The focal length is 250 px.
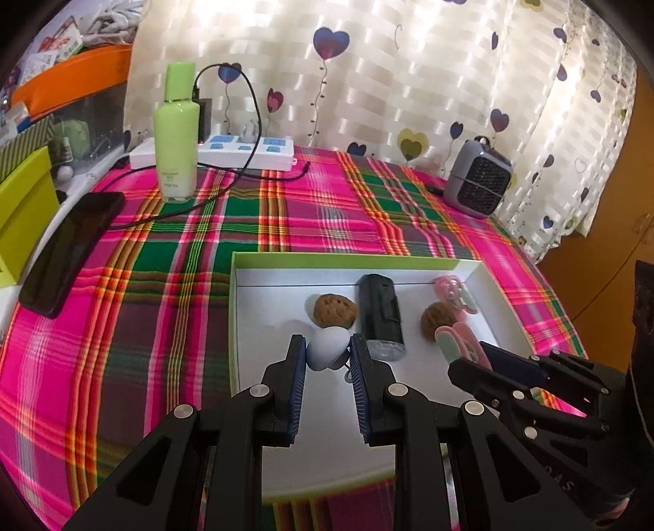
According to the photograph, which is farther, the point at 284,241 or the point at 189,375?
the point at 284,241

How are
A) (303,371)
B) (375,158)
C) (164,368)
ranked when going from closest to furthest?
1. (303,371)
2. (164,368)
3. (375,158)

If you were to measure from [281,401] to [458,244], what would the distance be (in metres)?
0.323

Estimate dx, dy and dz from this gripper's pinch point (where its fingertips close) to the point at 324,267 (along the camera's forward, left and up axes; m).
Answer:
(0.057, 0.001, 0.043)

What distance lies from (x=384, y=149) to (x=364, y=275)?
1.360ft

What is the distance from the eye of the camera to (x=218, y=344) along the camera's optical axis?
0.494 ft

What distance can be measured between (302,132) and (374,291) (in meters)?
0.387

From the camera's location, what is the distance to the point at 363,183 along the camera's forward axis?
0.364 m

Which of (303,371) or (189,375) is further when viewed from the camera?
(189,375)

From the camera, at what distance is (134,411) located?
0.103 m

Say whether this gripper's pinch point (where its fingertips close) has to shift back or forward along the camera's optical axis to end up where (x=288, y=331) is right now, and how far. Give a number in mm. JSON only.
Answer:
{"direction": "forward", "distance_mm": 39}

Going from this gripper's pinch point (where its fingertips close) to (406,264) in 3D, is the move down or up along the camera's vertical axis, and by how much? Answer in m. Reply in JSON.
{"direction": "up", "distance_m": 0.046}

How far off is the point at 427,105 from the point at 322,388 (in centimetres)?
55.1

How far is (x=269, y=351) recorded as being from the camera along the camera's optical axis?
0.512 feet

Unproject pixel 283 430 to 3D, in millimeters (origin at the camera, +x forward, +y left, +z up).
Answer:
(66, 13, -47)

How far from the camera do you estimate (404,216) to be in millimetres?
316

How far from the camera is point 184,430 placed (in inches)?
2.21

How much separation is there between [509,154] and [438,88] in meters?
0.255

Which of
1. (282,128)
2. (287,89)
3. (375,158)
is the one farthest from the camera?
(375,158)

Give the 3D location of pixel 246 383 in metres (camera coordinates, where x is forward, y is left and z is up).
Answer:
(0.137, 0.049, -0.064)

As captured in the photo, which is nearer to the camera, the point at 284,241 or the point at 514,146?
the point at 284,241

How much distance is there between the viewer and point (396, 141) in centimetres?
48.4

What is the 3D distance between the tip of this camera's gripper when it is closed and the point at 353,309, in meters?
0.045

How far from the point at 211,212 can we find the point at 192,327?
5.33 inches

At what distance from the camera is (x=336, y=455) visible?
4.76 inches

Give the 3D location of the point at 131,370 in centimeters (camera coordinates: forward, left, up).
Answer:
(11.9, 12.7, -6.0)

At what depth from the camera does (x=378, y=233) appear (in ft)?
0.894
